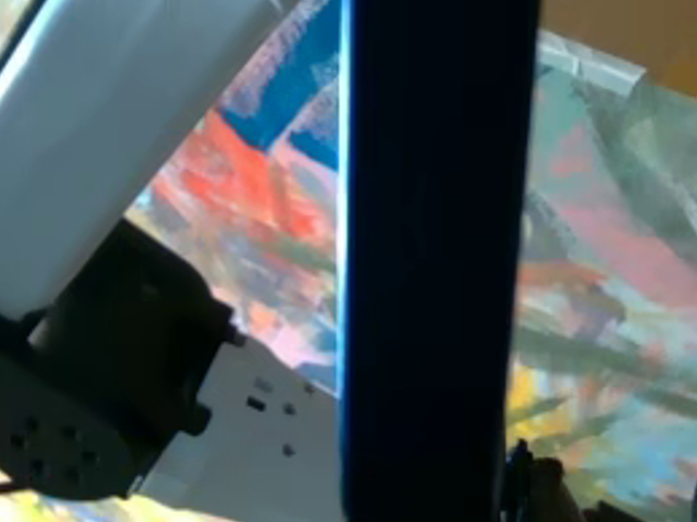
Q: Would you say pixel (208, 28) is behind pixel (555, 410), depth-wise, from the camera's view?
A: No
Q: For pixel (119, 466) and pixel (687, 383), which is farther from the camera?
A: Pixel (687, 383)
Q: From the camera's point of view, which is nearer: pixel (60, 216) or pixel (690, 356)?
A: Pixel (60, 216)
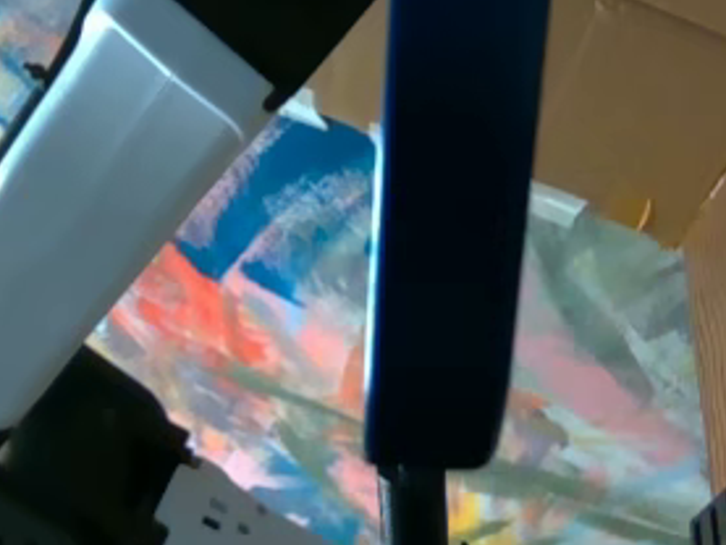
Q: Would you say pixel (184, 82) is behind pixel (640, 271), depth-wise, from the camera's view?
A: No
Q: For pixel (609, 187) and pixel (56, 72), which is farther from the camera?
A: Pixel (609, 187)
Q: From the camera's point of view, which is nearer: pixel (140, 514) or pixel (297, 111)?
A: Pixel (140, 514)
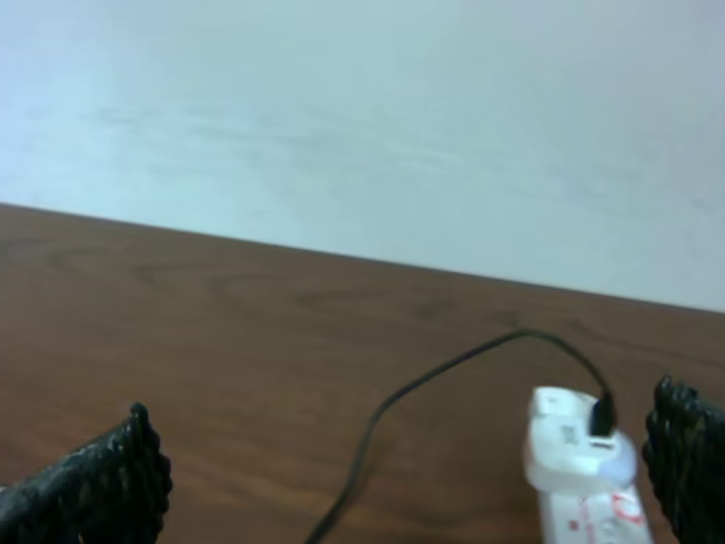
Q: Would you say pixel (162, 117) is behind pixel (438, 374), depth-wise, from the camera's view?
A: Yes
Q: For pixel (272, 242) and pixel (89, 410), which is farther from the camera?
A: Pixel (272, 242)
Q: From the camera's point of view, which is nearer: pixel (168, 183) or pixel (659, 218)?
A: Pixel (659, 218)
